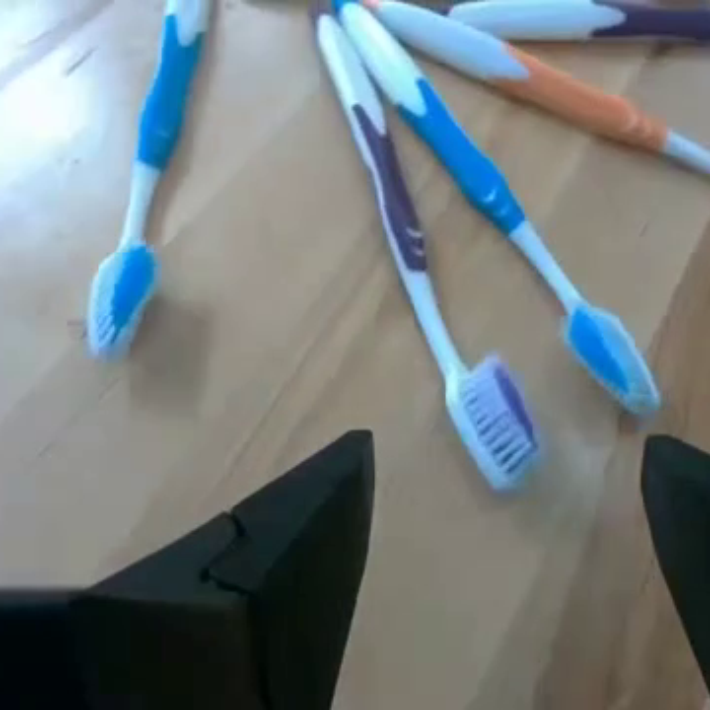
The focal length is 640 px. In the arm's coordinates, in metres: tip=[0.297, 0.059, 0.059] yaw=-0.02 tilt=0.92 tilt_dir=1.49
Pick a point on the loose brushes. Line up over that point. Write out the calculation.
Loose brushes: at (503, 452)
Spot straight below the gripper: (477, 554)
Error right in the image ~ 0.006 m
Error up in the image ~ 0.021 m
Image right, in the arm's axes = (cos(yaw), sin(yaw)) = (cos(-0.02), sin(-0.02)) = (1.000, -0.020)
Image up, in the arm's axes = (-sin(yaw), cos(yaw)) = (0.020, 1.000)
Move = error right * image right + error up * image up = 0.006 * (1.000, -0.020) + 0.021 * (0.020, 1.000) = (0.006, 0.021) m
Target = tip + move = (0.297, 0.059) + (0.006, 0.021) = (0.303, 0.080) m
Distance to move = sqrt(0.006**2 + 0.021**2) = 0.022 m
Lined up already (within 0.02 m)? 0.022 >= 0.02, so no
